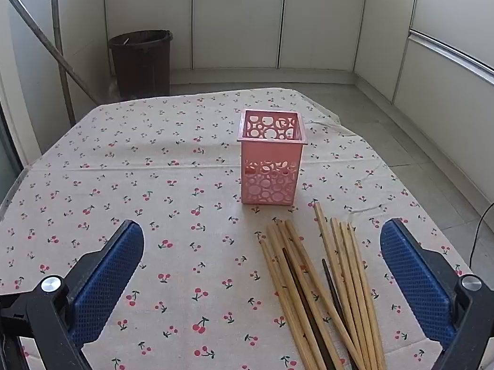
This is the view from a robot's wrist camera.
How wide is the pink perforated basket, for grasping purposes? Roughly is fine. Say it as you would aloud. -> sixty-seven millimetres
Give me the longest visible dimension of the pink perforated basket. Roughly is fine. Say it as you would aloud. -> one hundred twenty-one millimetres
How far into the scene is the dark bin, counting from the camera? Roughly is fine. Say it as you would aloud. -> nine hundred thirty-seven millimetres
